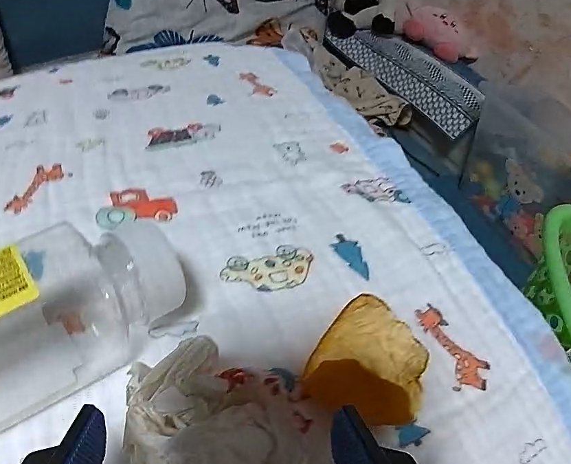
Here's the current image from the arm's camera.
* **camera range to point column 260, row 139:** 30.3 cm.
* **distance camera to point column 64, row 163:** 25.1 cm.
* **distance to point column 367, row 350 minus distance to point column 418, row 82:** -82.4 cm.
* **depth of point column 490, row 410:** 17.2 cm.
